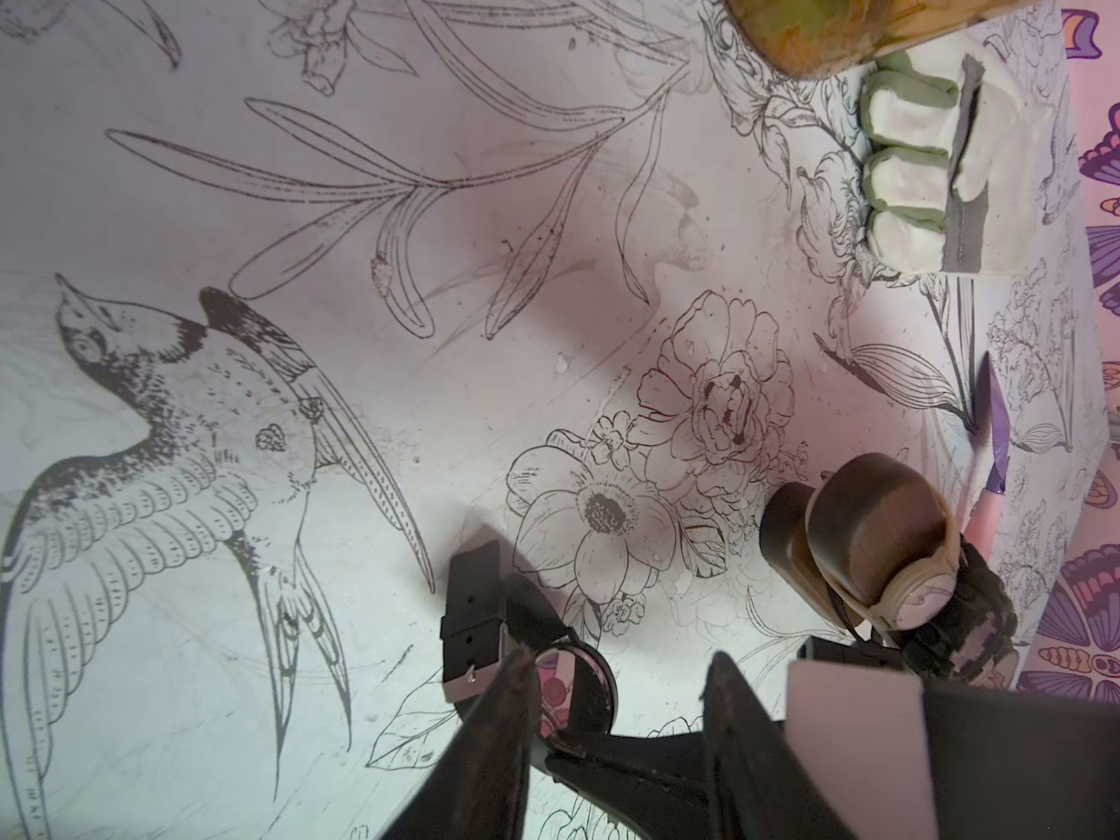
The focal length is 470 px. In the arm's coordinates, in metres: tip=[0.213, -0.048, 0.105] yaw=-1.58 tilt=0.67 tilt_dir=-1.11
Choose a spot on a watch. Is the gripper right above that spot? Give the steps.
Watch: at (475, 610)
Going straight down, the gripper lands at: (470, 517)
Error right in the image ≈ -0.007 m
Error up in the image ≈ -0.020 m
Image right, in the arm's axes = (cos(yaw), sin(yaw)) = (cos(-1.58), sin(-1.58)) = (-0.009, -1.000)
Image up, in the arm's axes = (-sin(yaw), cos(yaw)) = (1.000, -0.009)
Move = error right · image right + error up · image up = -0.007 · (-0.009, -1.000) + (-0.020) · (1.000, -0.009) = (-0.020, 0.007) m
New position = tip + move = (0.213, -0.048) + (-0.020, 0.007) = (0.193, -0.041) m
Length of the move = √((-0.020)² + 0.007²) = 0.021 m
Lined up (within 0.02 m)? 0.021 ≥ 0.02, so no
